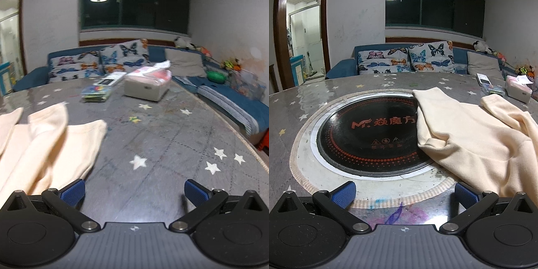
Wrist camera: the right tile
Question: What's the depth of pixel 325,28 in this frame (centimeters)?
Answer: Its depth is about 148.4cm.

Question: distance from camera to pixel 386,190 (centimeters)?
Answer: 15.7cm, roughly.

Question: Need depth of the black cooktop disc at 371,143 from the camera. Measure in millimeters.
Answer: It's 225mm away.

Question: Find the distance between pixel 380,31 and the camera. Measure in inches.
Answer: The depth is 67.4in.

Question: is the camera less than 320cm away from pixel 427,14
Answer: Yes

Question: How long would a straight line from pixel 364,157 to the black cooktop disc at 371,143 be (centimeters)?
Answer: Around 3.1cm.

